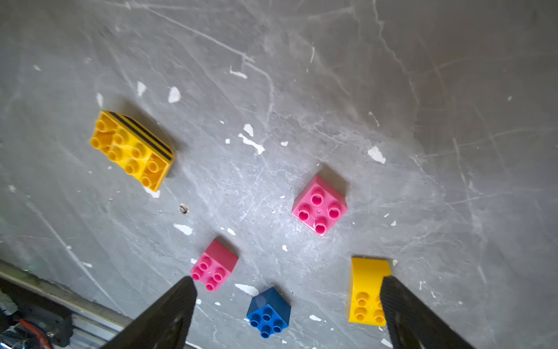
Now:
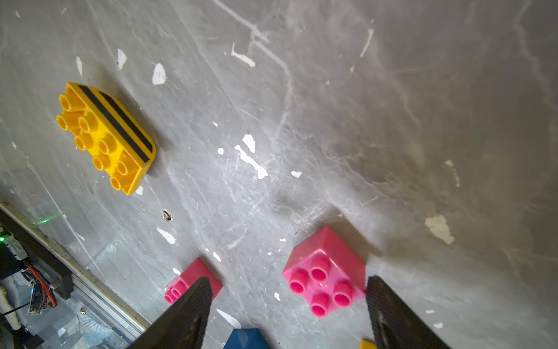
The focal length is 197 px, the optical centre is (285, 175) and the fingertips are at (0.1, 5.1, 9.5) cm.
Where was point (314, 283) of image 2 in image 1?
[314, 211]
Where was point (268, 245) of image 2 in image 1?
[272, 205]
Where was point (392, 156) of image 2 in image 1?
[340, 116]
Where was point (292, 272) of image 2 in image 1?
[299, 207]
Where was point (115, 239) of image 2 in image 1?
[129, 252]
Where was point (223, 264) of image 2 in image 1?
[237, 236]
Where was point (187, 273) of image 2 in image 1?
[205, 258]
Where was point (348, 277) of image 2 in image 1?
[336, 199]
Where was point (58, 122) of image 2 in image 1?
[91, 143]
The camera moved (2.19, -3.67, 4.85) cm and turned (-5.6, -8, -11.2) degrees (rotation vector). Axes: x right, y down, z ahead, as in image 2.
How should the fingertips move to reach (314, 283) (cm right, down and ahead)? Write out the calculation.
Same point in image 1: (314, 211)
Lens distortion: small
Without the rotation = (314, 211) rotated by (5.6, 8, 11.2) degrees = (336, 200)
Parallax in y = 200 - 283 = -83 px
Pixels from centre = 200 - 175 = 25 px
Depth = (focal length · move down - pixels from centre · move ahead) / parallax = (197 · (-3.67) - 25 · 4.85) / (-83) = (-722.99 - 121.25) / (-83) = -844.24 / (-83) = 10.2 cm
Right of the camera ≈ 1.5 cm
Down from the camera ≈ 5.2 cm
From the fingertips = (right, down, depth) - fingertips = (1.5, 5.2, 10.2) - (0.1, 5.1, 9.5) = (1.4, 0.1, 0.7) cm
Would the fingertips close on that exact spot? maybe
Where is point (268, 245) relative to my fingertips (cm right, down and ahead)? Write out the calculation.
Same point in image 1: (272, 205)
Lens distortion: small
Without the rotation = (272, 205) rotated by (5.6, 8, 11.2) degrees = (296, 185)
Parallax in y = 185 - 245 = -60 px
Pixels from centre = 185 - 175 = 10 px
Depth = (focal length · move down - pixels from centre · move ahead) / parallax = (197 · (-3.67) - 10 · 4.85) / (-60) = (-722.99 - 48.5) / (-60) = -771.49 / (-60) = 12.9 cm
Right of the camera ≈ -1.1 cm
Down from the camera ≈ 4.3 cm
From the fingertips = (right, down, depth) - fingertips = (-1.1, 4.3, 12.9) - (0.1, 5.1, 9.5) = (-1.2, -0.8, 3.4) cm
Would the fingertips close on that exact spot? no
